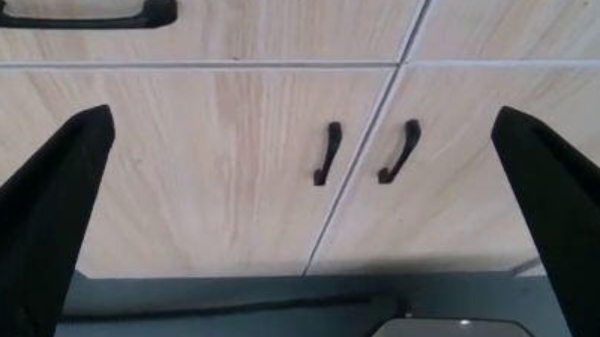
Point (213, 87): less than 90 cm from camera? Write 1 for yes and 0 for no.

1

Work out how far point (107, 244) is from the camera's viewpoint.

74.0 cm

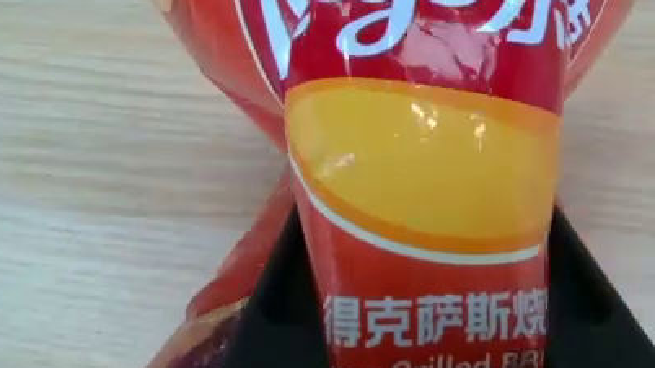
Point (101, 111): less than 30 cm from camera? Write 1 for yes and 0 for no.

1

Work out how far point (448, 205) is from the camera's viewpoint.

6.5 cm

